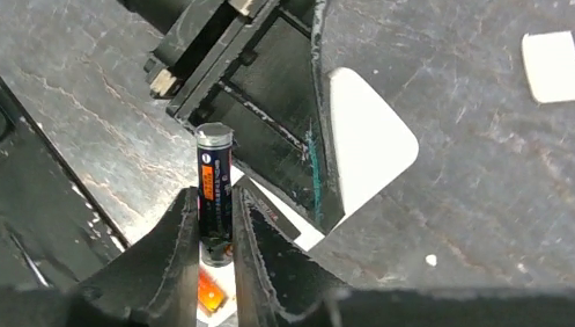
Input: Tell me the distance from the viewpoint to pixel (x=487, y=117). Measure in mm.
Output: I'd say 366 millimetres.
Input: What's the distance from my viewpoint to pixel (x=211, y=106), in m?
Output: Looks like 0.209 metres.
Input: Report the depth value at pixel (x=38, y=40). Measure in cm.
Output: About 39.4 centimetres from the camera.
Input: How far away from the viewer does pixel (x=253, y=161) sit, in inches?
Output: 8.5 inches from the camera.
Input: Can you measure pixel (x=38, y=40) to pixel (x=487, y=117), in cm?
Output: Around 35.5 centimetres, point to point.
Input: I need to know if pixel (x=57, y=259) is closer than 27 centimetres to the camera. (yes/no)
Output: no
